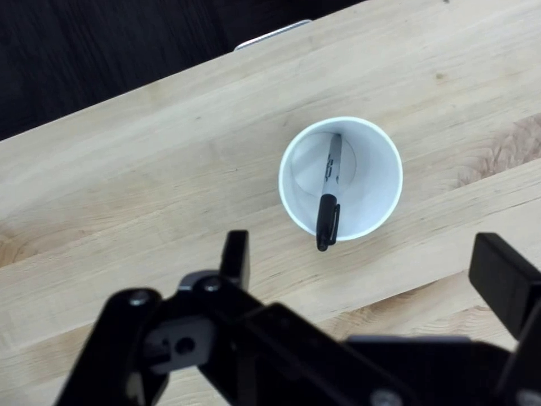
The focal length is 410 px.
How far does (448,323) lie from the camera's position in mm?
429

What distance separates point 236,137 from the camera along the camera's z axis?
0.39 metres

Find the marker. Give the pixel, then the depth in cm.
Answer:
(328, 217), 29.5 cm

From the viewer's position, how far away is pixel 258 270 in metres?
0.42

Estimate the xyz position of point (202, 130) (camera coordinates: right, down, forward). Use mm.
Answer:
(-64, -68, 390)

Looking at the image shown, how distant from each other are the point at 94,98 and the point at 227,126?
991mm

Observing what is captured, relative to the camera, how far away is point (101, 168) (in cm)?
39.6

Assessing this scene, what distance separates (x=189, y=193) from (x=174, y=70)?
3.015 feet

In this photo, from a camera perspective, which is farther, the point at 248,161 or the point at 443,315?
the point at 443,315

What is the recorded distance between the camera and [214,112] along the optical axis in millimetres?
386

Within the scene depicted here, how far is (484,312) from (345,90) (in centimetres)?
27.2

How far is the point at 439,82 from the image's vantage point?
1.252 ft

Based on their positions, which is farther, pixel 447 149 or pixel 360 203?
pixel 447 149

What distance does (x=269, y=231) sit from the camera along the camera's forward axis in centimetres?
40.9

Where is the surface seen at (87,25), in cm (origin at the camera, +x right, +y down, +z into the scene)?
(-52.0, -50.4, 119.4)

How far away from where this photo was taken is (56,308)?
1.387ft

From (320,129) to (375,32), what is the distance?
11.6 centimetres
